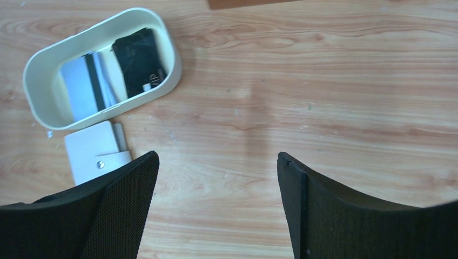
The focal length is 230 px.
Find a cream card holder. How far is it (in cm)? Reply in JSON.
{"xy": [96, 147], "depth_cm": 29.8}
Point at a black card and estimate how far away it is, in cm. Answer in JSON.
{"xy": [134, 48], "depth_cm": 30.0}
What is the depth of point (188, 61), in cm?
30.5
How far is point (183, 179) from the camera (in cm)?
30.2
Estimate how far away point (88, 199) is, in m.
0.076
